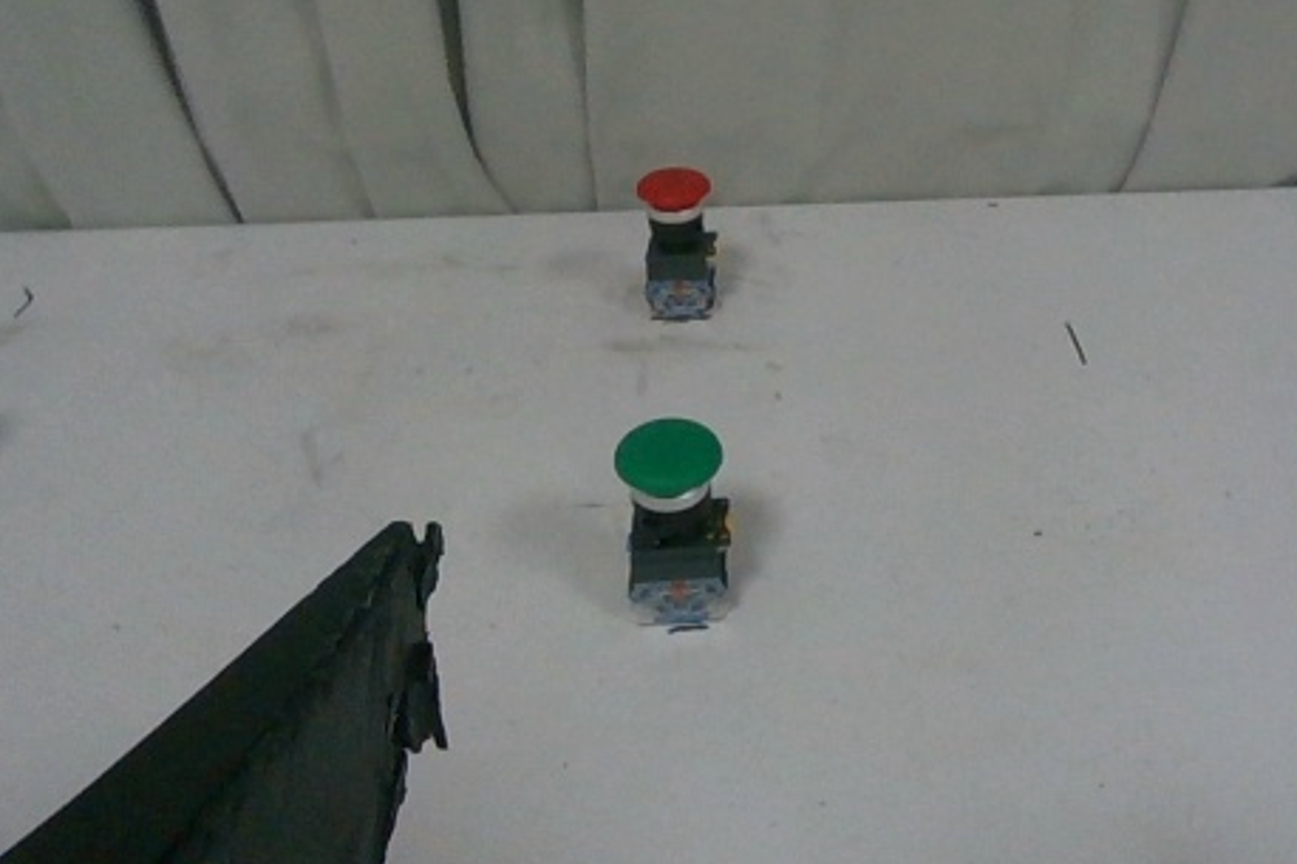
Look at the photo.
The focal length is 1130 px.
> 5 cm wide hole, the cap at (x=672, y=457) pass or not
yes
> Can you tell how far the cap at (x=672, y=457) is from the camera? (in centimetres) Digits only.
39.1
